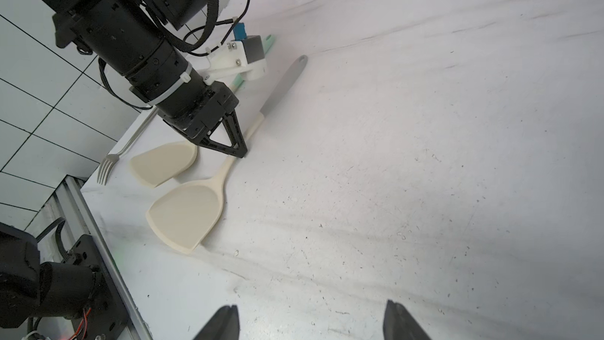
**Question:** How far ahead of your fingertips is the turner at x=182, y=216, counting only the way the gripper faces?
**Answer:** I'd say 22.2 centimetres.

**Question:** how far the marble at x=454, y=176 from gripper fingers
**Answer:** The gap is 21.3 centimetres.

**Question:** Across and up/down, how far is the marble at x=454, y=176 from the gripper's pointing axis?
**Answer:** It's 14.1 centimetres right and 2.3 centimetres down in the gripper's frame.

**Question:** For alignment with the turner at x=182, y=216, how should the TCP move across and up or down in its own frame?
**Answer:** The in-plane displacement from the gripper axis to the turner at x=182, y=216 amounts to 17.6 centimetres left and 11.4 centimetres down.

